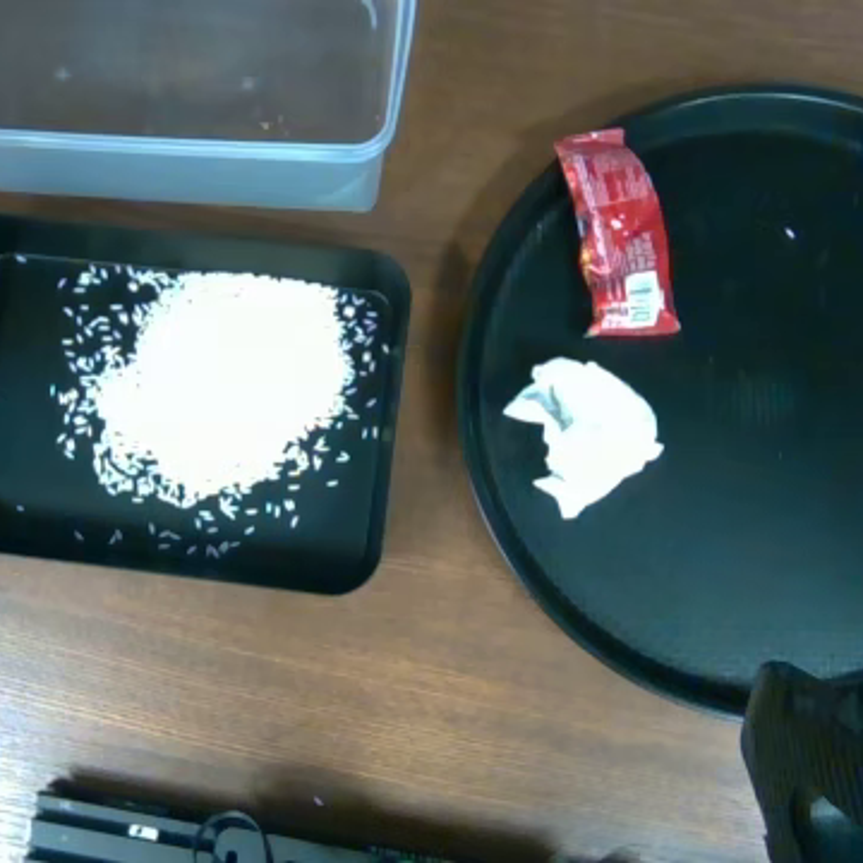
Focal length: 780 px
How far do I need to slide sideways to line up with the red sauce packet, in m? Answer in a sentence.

For the fingers to line up with the red sauce packet, the hand should shift 0.138 m to the right.

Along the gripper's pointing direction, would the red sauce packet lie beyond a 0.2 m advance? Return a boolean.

True

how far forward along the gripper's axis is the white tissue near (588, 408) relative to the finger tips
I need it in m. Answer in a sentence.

In the gripper's forward direction, the gap from the tips to the white tissue near (588, 408) measures 0.317 m.

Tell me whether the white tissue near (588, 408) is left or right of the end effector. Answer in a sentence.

The side of the gripper that the white tissue near (588, 408) is on is the right.

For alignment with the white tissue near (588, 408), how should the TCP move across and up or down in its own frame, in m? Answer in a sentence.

The gripper should go 0.116 m to the right and 0.103 m down.

